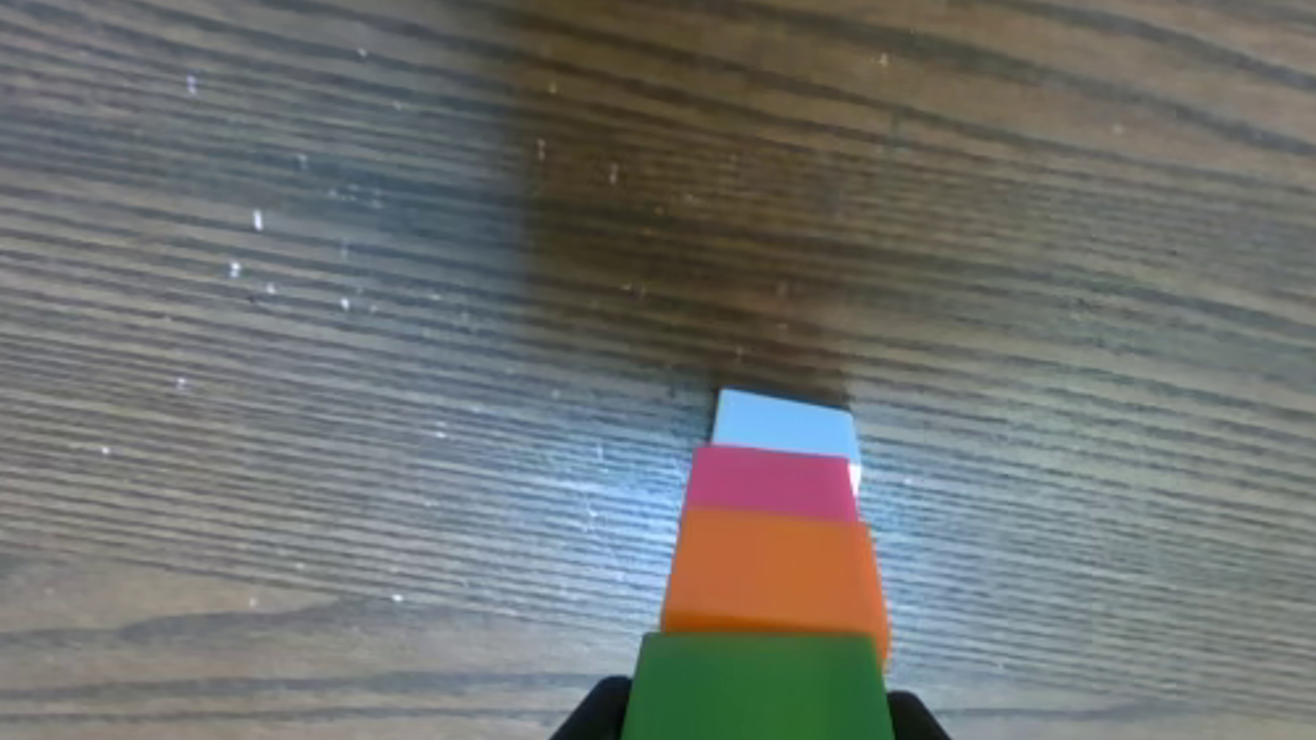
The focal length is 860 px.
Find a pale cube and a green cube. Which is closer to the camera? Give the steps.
Pale cube: at (788, 422), depth ≈ 15.8 cm
Green cube: at (756, 736), depth ≈ 8.1 cm
Compare the depths: 8.1 < 15.8
Closer: green cube
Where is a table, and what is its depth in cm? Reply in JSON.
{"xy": [227, 298], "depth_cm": 15.9}
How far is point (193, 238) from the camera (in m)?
0.15
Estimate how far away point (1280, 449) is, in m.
0.17
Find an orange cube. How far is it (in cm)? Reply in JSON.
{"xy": [775, 570], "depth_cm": 10.7}
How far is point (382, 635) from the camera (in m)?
0.19
